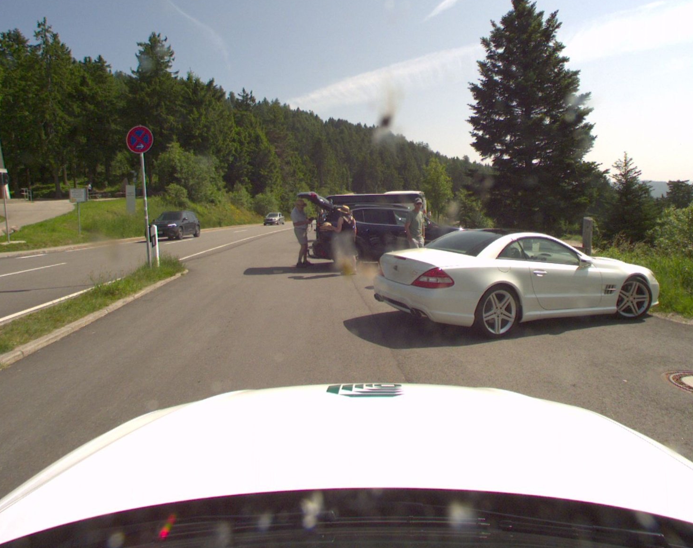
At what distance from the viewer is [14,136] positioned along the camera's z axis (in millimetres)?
56249

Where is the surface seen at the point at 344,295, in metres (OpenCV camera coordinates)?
(-0.02, 0.34, 8.20)

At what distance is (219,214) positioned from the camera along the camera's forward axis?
54178mm

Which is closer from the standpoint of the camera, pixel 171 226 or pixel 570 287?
pixel 570 287

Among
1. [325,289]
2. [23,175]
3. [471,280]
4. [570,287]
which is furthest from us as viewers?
[23,175]

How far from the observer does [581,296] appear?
6.24 m

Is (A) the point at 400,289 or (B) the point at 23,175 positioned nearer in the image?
(A) the point at 400,289

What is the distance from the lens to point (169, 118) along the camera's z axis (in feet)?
180

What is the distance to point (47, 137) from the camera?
2211 inches

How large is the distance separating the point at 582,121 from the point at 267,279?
14659mm

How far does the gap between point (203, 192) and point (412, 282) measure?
169 feet

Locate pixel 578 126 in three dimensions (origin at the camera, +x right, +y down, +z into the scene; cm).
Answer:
(944, -588, 1770)

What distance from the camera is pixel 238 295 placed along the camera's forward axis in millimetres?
8369

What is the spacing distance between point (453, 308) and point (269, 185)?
7620 cm

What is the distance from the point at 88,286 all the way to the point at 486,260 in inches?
317

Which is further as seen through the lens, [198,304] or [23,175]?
[23,175]

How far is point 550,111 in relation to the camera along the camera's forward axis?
18.2 meters

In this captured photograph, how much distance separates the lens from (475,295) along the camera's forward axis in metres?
5.56

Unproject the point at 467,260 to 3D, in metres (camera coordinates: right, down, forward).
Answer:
(1.49, -0.18, 5.63)

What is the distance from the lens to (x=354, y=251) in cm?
1073

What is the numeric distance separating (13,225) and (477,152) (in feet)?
90.1

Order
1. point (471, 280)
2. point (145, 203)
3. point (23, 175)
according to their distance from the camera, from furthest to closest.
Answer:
point (23, 175), point (145, 203), point (471, 280)

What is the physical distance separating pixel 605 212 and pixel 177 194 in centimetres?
3729
